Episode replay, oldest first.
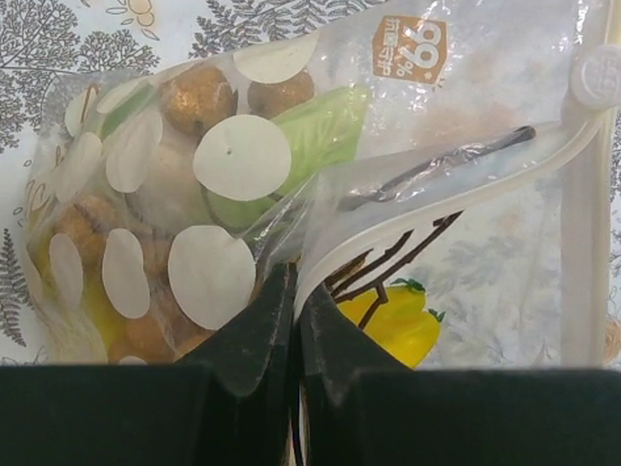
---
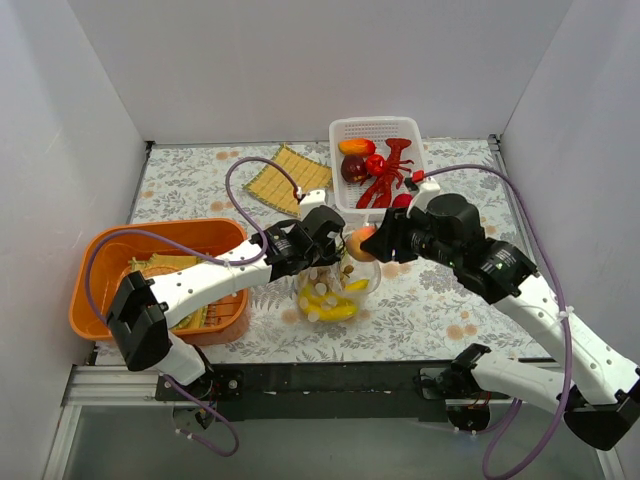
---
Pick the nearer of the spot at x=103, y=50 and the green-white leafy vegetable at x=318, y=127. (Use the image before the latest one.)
the green-white leafy vegetable at x=318, y=127

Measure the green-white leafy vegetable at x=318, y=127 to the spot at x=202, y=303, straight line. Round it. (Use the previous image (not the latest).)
6 cm

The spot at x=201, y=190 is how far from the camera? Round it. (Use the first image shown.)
16 cm

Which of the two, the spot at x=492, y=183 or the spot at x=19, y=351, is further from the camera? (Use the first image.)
the spot at x=19, y=351

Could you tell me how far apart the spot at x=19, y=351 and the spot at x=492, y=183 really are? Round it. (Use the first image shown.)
25 cm

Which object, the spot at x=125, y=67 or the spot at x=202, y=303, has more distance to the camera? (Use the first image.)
the spot at x=125, y=67

